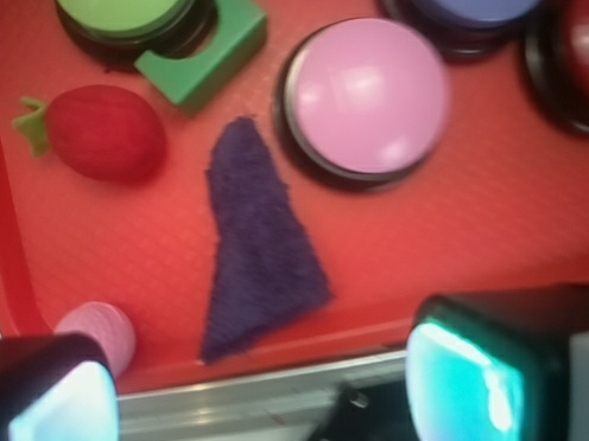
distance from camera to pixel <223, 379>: 8.0 in.
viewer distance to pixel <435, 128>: 7.2 in.
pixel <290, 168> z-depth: 8.1 in.
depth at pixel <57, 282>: 7.9 in.
